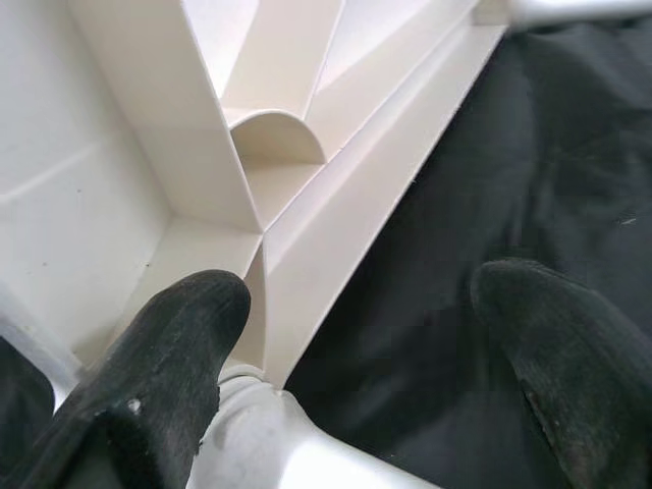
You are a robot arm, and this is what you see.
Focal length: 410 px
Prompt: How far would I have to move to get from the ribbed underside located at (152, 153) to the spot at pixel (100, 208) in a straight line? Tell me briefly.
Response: Looks like 0.7 inches.

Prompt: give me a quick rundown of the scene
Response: Two dark, worn gripper fingers reach in from the bottom left and right. A white molded piece with upright ribs and a curved wall fills the upper left, with a glossy white tubular part below it. Everything is against a dark, wrinkled sheet.

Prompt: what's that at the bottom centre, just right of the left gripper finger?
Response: It's a glossy white, rounded tube-like part, possibly a leg.

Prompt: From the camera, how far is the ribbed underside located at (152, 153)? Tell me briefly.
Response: Depth: 4.2 inches.

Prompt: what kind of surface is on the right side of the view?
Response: Black, slightly wrinkled sheet or fabric

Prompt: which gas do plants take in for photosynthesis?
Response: Carbon dioxide

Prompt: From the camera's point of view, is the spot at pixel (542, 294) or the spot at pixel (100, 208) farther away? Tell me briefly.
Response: Farther: the spot at pixel (100, 208)

